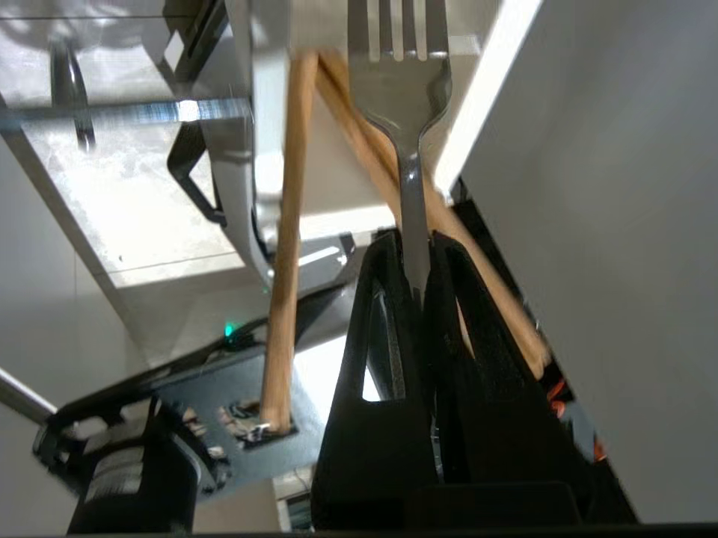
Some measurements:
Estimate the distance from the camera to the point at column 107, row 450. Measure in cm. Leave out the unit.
40.8
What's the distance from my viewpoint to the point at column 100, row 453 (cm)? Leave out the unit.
40.8
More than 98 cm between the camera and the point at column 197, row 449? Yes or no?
no
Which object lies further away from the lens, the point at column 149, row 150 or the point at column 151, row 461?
point at column 149, row 150
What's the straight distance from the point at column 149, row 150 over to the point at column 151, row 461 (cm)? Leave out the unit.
72.8
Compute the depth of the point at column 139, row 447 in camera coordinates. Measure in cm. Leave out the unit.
40.2
